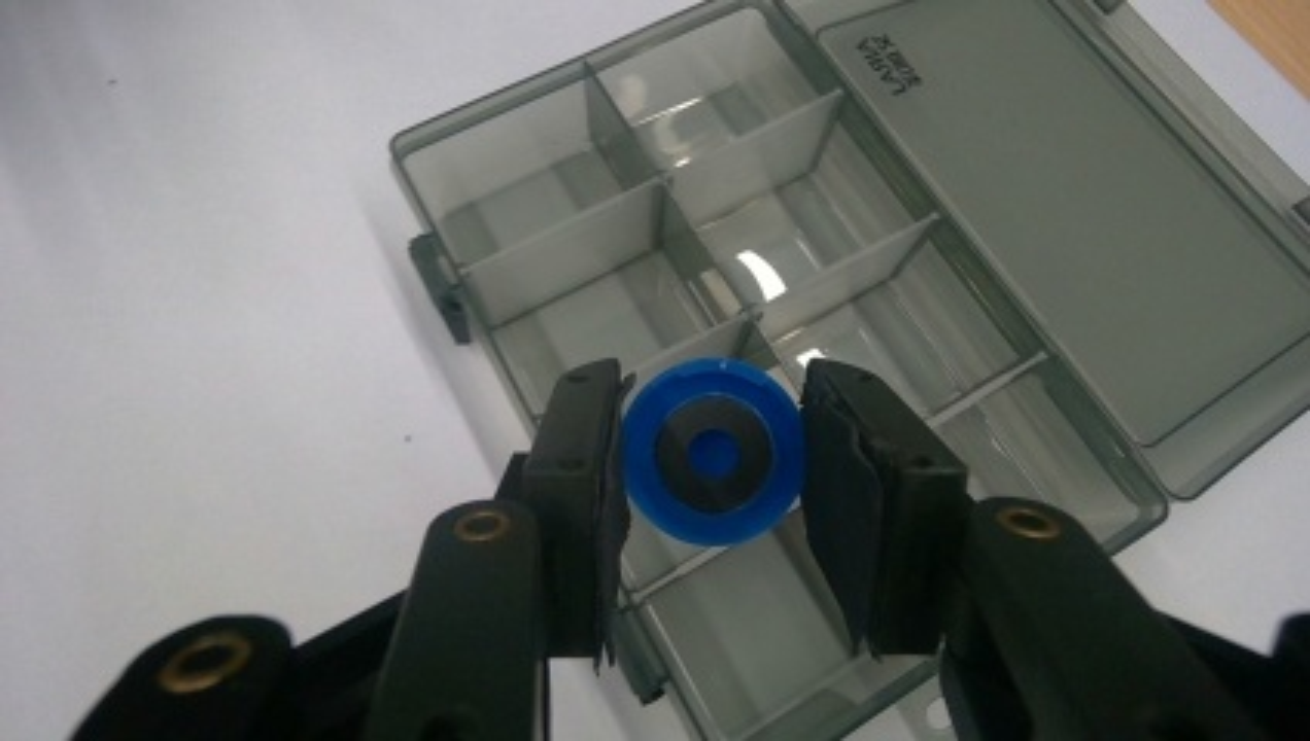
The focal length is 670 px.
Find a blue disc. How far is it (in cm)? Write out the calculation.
Pixel: (712, 378)
Endpoints: (712, 359), (712, 544)
Apparent size = 544 - 359 = 185 px
Real size: about 2.5 cm
Depth = focal length * real size / apparent size = 670 * 2.5 / 185 = 9.1 cm
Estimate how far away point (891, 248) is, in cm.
19.5
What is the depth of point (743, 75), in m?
0.246
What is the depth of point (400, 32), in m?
0.259
